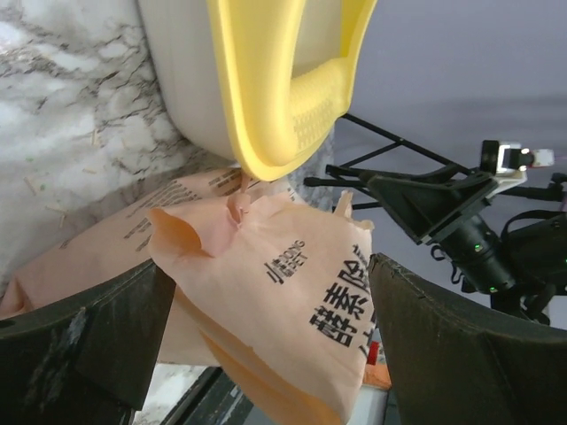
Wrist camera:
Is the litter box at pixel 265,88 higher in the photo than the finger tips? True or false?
True.
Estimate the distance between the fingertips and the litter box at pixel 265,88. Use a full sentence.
The Euclidean distance from the gripper fingertips to the litter box at pixel 265,88 is 4.8 in.
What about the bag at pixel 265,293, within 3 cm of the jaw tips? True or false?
True.
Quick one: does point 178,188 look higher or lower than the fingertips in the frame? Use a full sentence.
Point 178,188 is higher in the frame.
